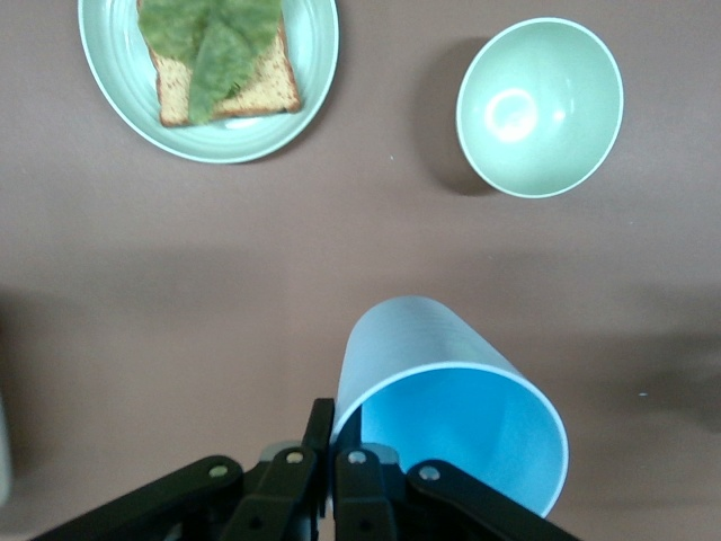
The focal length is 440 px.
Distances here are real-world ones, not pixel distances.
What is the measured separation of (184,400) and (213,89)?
0.298 m

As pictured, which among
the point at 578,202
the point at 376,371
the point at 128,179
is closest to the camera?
the point at 376,371

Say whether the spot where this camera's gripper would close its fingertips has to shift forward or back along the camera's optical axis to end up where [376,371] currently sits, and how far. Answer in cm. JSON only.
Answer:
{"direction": "back", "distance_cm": 2.7}

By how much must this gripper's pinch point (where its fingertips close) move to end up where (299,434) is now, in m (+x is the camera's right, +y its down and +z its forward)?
(-0.058, 0.105, 0.295)

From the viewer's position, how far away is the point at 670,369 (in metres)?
0.468

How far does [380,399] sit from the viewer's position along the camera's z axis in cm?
21.6

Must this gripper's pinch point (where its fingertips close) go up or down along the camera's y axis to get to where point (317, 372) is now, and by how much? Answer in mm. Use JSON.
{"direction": "down", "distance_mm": 36}

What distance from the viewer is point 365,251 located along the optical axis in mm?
415

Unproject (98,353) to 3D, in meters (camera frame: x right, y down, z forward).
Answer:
(-0.259, 0.076, 0.423)

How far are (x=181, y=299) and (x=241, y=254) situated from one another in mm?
73

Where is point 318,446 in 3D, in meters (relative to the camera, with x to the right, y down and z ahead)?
(-0.013, 0.050, 0.127)

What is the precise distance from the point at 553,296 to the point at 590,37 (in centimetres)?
23.1

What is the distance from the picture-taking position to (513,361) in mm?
454

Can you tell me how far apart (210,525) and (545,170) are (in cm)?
36.9

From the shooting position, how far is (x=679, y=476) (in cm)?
50.5

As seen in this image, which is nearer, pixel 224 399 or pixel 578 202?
pixel 578 202

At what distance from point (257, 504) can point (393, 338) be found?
0.078 metres

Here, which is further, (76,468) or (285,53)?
(76,468)

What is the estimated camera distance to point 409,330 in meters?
0.162

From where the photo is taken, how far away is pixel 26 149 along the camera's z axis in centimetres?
37.3

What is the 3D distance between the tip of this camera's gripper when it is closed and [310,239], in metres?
0.265

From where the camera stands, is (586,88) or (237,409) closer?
(586,88)

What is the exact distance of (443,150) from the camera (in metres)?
0.397

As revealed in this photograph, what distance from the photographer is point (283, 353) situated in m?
0.435

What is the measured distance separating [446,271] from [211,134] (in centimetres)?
24.7

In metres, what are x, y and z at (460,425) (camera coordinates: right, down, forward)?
(0.042, 0.066, 0.192)

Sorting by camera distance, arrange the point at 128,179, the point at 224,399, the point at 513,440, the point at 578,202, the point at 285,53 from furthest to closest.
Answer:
1. the point at 224,399
2. the point at 578,202
3. the point at 128,179
4. the point at 285,53
5. the point at 513,440
